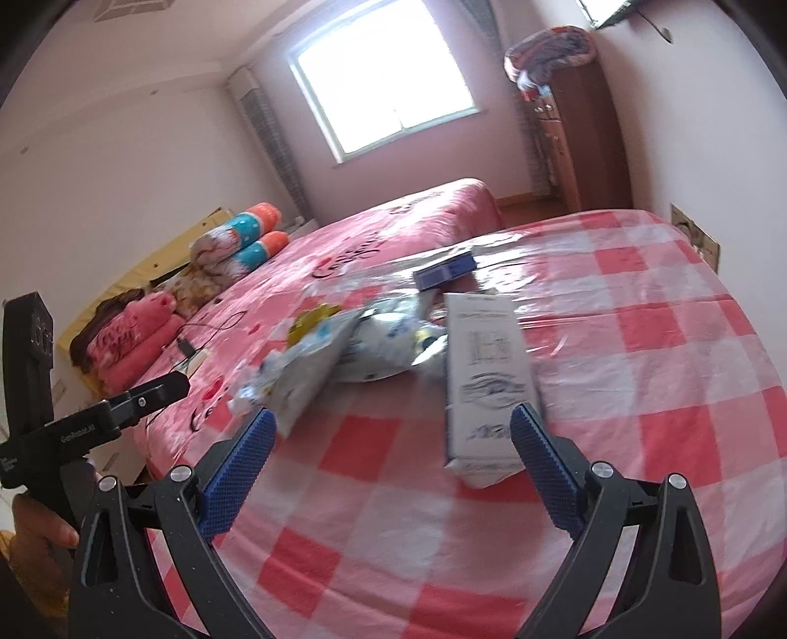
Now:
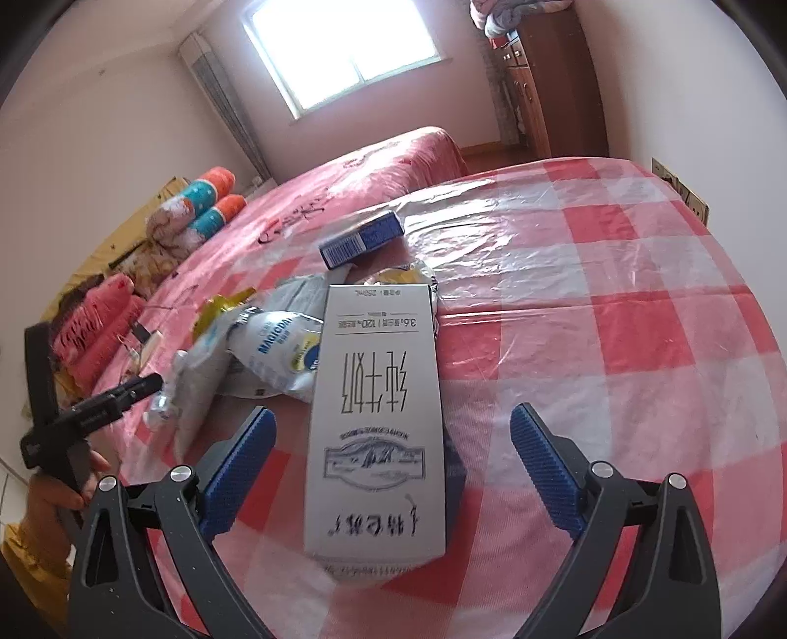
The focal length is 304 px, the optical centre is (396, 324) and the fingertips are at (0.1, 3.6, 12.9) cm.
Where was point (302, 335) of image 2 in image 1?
[415, 331]
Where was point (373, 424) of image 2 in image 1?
[492, 370]
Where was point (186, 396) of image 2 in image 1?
[301, 378]
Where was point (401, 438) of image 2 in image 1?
[510, 378]
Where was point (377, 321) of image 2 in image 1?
[485, 315]
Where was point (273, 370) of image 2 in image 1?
[401, 350]
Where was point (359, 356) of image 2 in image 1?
[478, 333]
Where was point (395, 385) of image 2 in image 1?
[503, 349]
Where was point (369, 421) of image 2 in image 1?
[489, 368]
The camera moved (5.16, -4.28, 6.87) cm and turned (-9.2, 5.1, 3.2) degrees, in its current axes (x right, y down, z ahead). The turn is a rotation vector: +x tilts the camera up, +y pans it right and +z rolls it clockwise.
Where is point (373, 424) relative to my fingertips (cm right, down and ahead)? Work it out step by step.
Same point in image 1: (492, 370)
Lens distortion: small
Corrected for the turn = (492, 370) rotated by (9.2, -5.1, -3.2) degrees = (463, 316)
Parallax in y = 316 - 424 = -108 px
Pixels from centre = 316 - 324 = -8 px
Depth = (focal length · move down - pixels from centre · move ahead) / parallax = (304 · (-4.28) - (-8) · 6.87) / (-108) = (-1301.12 - (-54.96)) / (-108) = -1246.16 / (-108) = 11.5 cm
Right of the camera = (x - centre x) · depth / focal length = (373 - 396) · 11.5 / 304 = -0.9 cm
Down from the camera = (y - centre y) · depth / focal length = (424 - 324) · 11.5 / 304 = 3.8 cm
Offset = (right, down, depth) - fingertips = (-0.9, 3.8, 11.5) - (0.1, 3.6, 12.9) = (-1.0, 0.2, -1.4) cm
Between the fingers? yes
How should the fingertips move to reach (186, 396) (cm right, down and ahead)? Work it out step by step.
Same point in image 1: (301, 378)
Lens distortion: too large to triangulate
Depth ≈ 17.9 cm
Right of the camera ≈ -15.4 cm
Down from the camera ≈ 5.3 cm
Offset = (right, down, depth) - fingertips = (-15.4, 5.3, 17.9) - (0.1, 3.6, 12.9) = (-15.5, 1.7, 5.0) cm
Between the fingers? no
